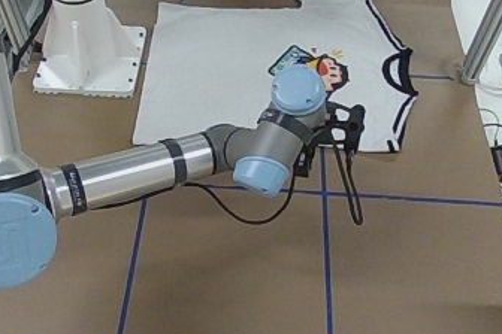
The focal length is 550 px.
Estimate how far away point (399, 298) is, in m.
1.087
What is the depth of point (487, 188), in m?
1.247
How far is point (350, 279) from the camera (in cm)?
111.5
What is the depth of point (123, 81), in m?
1.415
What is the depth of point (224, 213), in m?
1.197
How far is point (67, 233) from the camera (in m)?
1.176
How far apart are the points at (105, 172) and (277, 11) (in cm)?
99.9
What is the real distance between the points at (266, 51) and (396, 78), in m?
0.352
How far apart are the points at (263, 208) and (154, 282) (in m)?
0.292
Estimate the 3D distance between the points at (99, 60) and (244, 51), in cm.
39.0
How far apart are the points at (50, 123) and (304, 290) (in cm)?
74.0
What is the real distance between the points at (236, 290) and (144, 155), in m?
0.381
